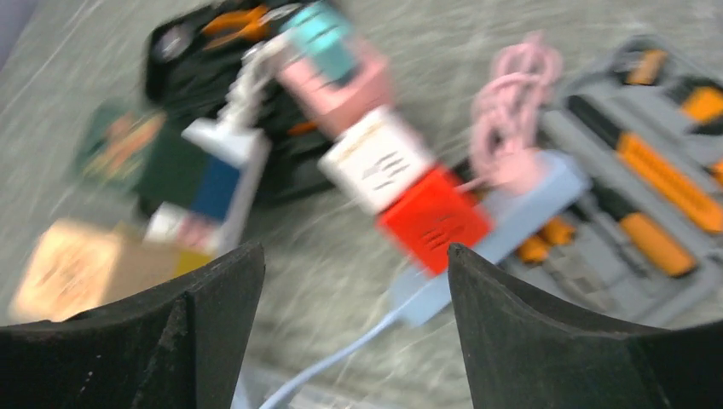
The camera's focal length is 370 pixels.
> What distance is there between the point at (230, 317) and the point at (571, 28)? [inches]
17.6 inches or so.
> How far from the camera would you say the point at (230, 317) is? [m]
Roughly 0.107 meters from the viewpoint.
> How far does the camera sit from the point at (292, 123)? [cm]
Somewhere near 39.6 centimeters.
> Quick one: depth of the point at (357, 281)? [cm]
The depth is 35.2 centimeters.
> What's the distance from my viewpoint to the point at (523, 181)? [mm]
268 millimeters or so.
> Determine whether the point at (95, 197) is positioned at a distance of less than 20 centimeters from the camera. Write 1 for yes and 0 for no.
0
